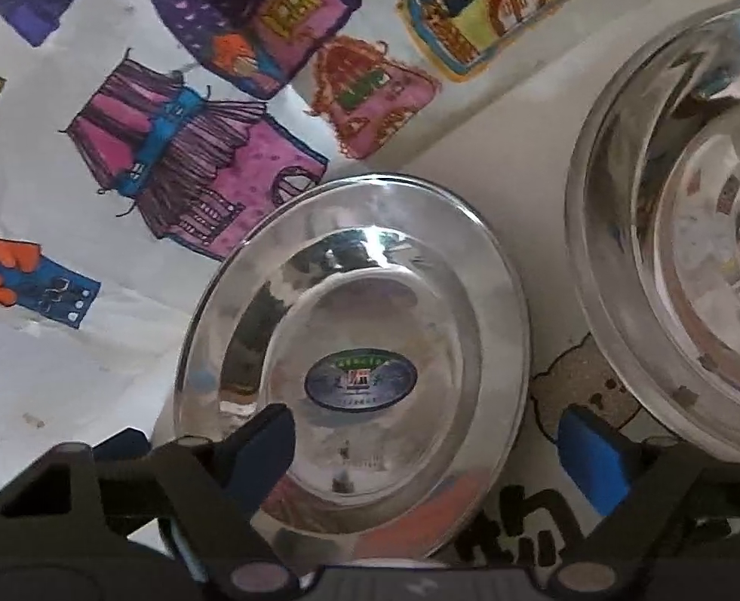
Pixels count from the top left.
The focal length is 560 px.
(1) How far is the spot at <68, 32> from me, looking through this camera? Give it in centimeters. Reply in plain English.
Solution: The depth is 14.9 centimetres.
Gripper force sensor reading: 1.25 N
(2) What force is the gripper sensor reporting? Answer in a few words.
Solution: 1.25 N
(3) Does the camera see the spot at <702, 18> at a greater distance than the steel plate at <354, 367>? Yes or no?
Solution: No
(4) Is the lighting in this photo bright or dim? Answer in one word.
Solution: Dim
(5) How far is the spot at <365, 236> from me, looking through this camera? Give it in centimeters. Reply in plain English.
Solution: 21.8 centimetres, roughly.
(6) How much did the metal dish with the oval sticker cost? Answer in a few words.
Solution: Can't tell from the photo
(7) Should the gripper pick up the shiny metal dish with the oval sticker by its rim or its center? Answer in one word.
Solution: Rim
